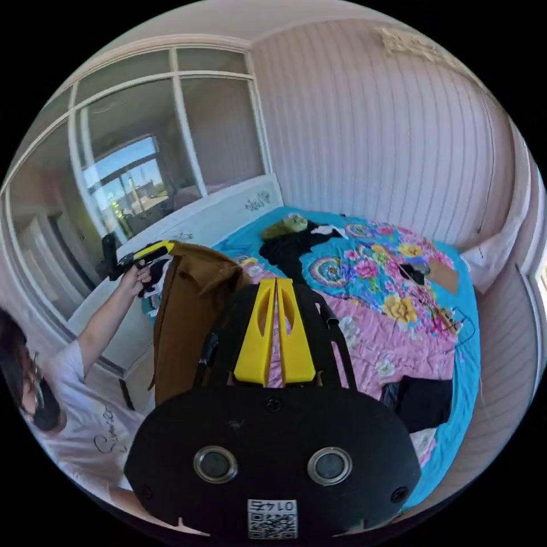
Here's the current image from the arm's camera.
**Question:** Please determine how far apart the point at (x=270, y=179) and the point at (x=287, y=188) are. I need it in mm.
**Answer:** 302 millimeters

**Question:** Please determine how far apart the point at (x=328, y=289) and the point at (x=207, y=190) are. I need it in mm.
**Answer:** 1682 millimeters

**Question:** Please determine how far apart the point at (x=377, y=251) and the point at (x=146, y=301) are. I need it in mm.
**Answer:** 1980 millimeters

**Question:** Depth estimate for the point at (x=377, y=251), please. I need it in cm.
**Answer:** 126.5 centimeters

